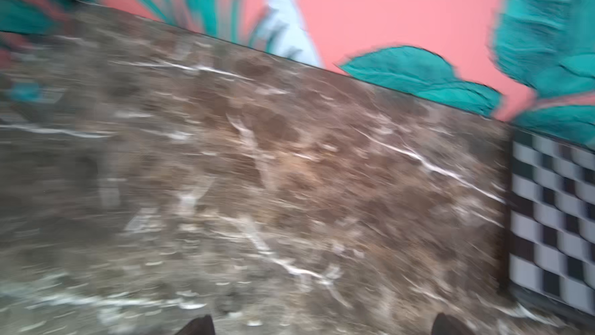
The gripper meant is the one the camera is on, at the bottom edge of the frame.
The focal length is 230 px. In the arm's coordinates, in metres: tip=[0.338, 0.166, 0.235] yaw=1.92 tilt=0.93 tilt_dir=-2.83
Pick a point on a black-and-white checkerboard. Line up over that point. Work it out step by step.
Black-and-white checkerboard: pixel (561, 221)
Going straight down, the gripper lands at: (312, 323)
Offset right in the image ≈ 0.360 m
Offset up in the image ≈ 0.126 m
Image right, in the arm's axes = (cos(yaw), sin(yaw)) = (cos(1.92), sin(1.92)) = (-0.342, 0.940)
Image up, in the arm's axes = (-sin(yaw), cos(yaw)) = (-0.940, -0.342)
Move = offset right × image right + offset up × image up = 0.360 × (-0.342, 0.940) + 0.126 × (-0.940, -0.342) = (-0.242, 0.295) m
Target = tip + move = (0.338, 0.166) + (-0.242, 0.295) = (0.096, 0.461) m
Distance to move = √((-0.242)² + 0.295²) = 0.382 m
Lined up before moving (within 0.02 m)? 0.382 ≥ 0.02, so no
